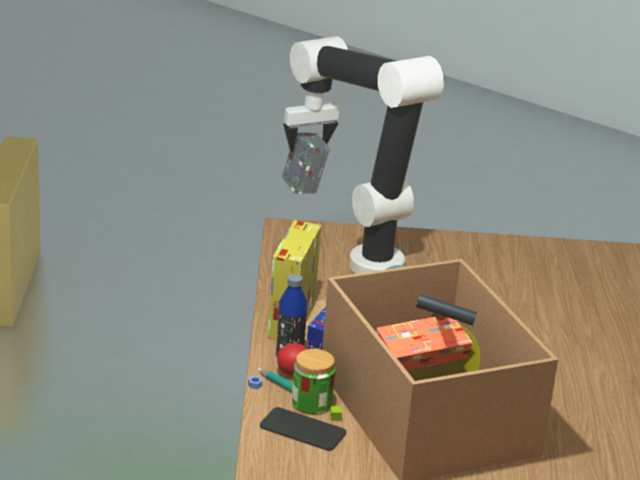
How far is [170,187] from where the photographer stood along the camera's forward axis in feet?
18.18

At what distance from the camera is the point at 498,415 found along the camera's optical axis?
2932 mm

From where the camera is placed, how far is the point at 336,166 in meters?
5.79

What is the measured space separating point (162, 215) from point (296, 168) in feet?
5.28

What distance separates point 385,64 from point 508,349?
68.4 centimetres

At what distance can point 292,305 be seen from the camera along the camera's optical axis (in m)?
3.20

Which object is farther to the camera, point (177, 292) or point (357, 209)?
point (177, 292)

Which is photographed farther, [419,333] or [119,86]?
[119,86]

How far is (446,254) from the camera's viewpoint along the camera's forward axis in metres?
3.73

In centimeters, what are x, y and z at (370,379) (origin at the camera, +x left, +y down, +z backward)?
(-9.6, 26.6, -299.7)

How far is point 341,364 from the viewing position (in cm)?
312.7

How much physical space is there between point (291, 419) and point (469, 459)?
36.0 cm

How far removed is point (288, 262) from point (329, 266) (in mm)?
404

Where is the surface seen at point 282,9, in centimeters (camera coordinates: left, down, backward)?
(16.8, -103.2, -703.8)

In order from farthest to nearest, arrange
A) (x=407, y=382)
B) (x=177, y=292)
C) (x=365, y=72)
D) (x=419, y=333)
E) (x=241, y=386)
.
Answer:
(x=177, y=292) → (x=241, y=386) → (x=365, y=72) → (x=419, y=333) → (x=407, y=382)

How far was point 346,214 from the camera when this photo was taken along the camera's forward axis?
5.45 metres

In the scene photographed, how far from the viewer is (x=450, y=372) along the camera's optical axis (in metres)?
3.07

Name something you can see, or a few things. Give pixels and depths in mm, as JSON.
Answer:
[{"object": "marker", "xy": [277, 379], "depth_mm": 3176}, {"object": "hammer", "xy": [445, 310], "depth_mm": 2882}]
